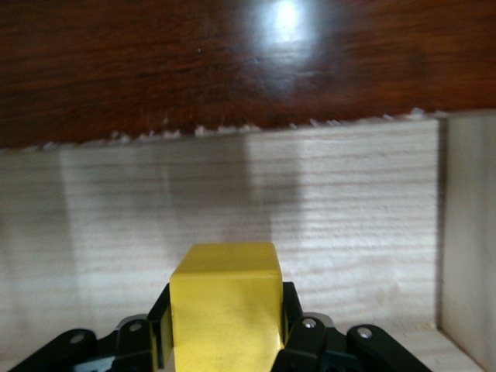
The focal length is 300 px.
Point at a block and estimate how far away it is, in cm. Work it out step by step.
Pixel: (226, 284)
Endpoints: (172, 309), (281, 306)
Size in pixels = √((281 − 172)² + (309 − 306)²) = 109 px
True size ≈ 4.9 cm
Distance from the camera = focal length × true size / size in pixels = 300 × 4.9 / 109 = 13.5 cm
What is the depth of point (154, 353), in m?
0.101
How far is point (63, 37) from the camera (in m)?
0.154
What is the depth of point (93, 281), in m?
0.195
